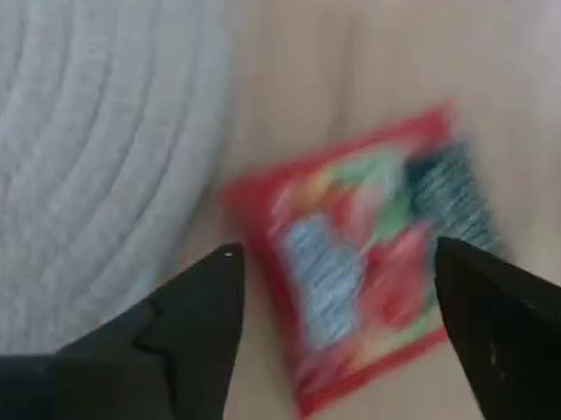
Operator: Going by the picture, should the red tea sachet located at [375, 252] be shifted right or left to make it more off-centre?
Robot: right
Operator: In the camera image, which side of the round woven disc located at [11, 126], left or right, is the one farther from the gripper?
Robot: left
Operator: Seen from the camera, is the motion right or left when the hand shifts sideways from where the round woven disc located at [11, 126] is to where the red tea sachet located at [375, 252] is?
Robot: right
